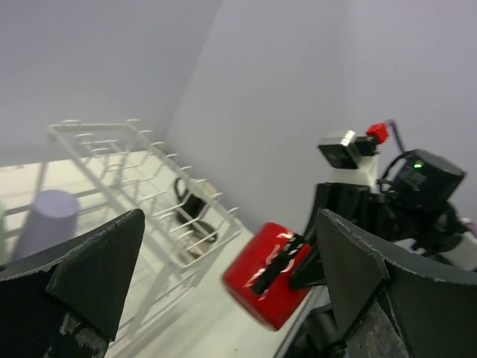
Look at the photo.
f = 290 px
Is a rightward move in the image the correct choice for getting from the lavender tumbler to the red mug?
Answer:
yes
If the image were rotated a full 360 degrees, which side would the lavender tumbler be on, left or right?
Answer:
left
